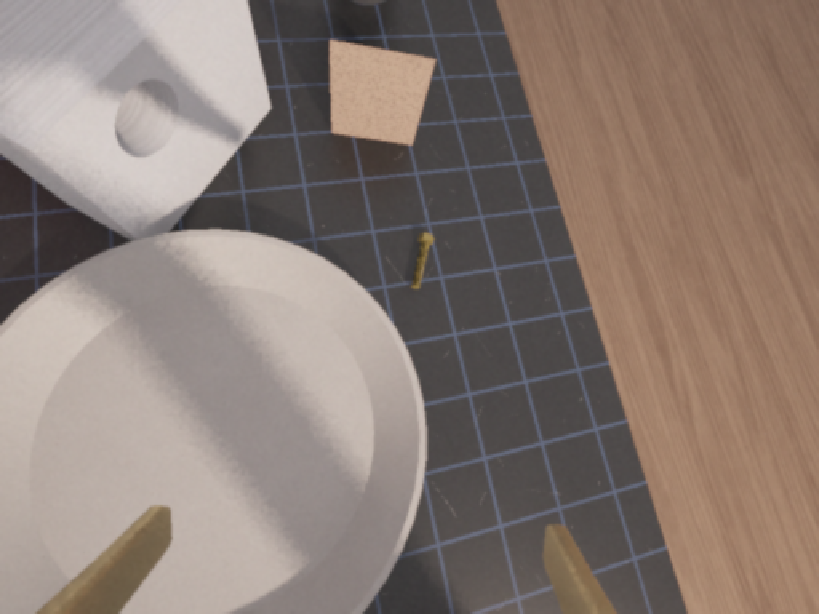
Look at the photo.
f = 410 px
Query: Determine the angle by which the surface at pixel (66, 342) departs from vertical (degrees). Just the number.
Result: 50
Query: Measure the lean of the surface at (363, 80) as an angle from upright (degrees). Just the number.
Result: 0
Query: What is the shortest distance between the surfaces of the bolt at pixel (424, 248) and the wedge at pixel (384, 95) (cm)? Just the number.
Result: 7.4
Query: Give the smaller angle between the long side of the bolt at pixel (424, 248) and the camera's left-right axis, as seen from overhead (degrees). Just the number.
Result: 78
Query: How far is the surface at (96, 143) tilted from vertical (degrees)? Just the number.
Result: 0
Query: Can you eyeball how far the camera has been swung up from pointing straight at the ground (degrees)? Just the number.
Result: 17
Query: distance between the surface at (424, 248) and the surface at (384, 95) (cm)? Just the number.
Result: 10.1
